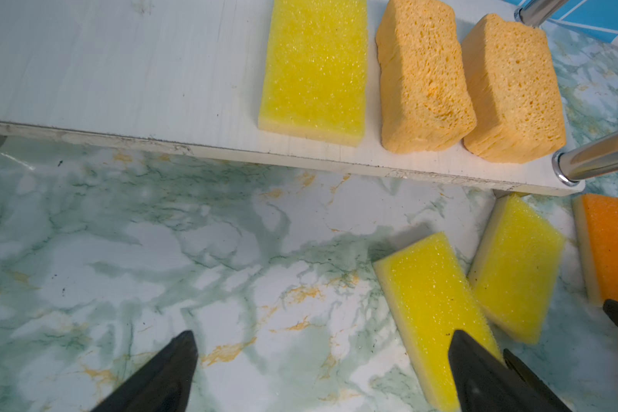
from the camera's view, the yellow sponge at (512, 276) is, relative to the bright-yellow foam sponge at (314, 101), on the right.
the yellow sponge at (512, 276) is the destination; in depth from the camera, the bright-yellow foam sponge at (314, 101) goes farther
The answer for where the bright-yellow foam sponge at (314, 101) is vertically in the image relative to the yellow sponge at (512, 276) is up.
